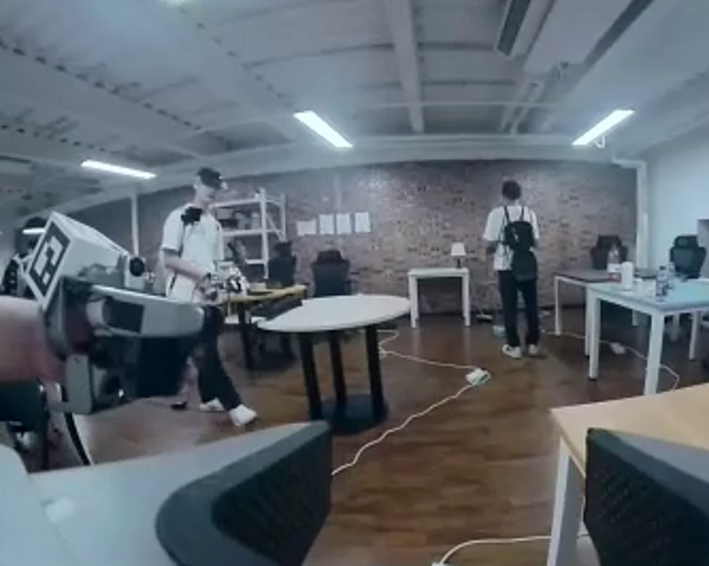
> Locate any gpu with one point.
Not found
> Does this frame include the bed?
No
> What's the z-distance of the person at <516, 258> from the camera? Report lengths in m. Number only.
2.37
